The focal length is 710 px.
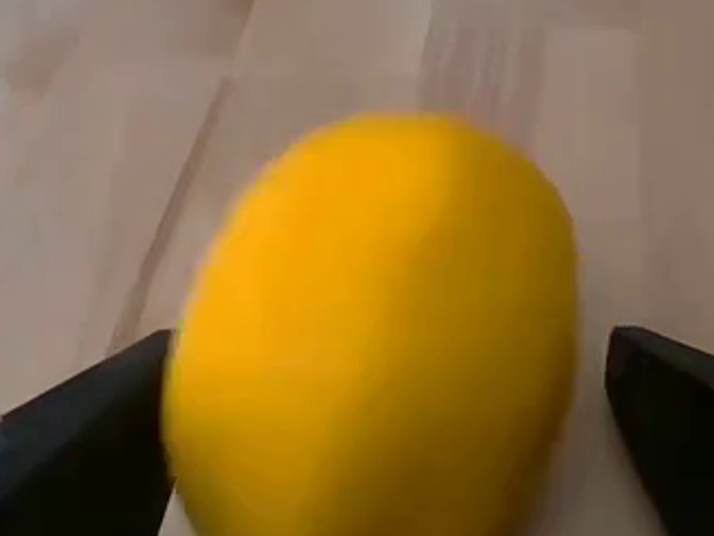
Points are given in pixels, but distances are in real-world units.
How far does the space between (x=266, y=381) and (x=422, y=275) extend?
2.1 cm

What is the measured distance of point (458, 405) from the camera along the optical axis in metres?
0.08

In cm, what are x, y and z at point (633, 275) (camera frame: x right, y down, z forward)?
(4.8, 0.1, 12.6)

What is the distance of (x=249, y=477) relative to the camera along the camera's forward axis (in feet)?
0.26

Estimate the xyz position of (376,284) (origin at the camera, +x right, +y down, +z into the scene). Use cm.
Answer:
(0.2, 0.2, 8.0)

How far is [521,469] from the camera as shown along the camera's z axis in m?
0.09

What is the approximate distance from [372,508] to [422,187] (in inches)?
1.48

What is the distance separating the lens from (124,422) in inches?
3.23

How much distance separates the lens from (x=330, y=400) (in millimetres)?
76

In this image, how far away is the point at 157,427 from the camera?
9.2 cm

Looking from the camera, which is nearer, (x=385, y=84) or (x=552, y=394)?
(x=552, y=394)

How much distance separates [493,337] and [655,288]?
54 mm

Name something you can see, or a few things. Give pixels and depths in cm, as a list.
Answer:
- lemon (370, 361): 7.7 cm

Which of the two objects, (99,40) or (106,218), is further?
(99,40)

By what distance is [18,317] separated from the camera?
0.14 metres

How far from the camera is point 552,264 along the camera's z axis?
0.301 feet

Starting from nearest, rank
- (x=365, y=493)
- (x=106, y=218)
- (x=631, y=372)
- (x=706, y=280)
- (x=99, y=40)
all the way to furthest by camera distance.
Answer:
(x=365, y=493) → (x=631, y=372) → (x=706, y=280) → (x=106, y=218) → (x=99, y=40)

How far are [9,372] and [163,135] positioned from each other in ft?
0.20
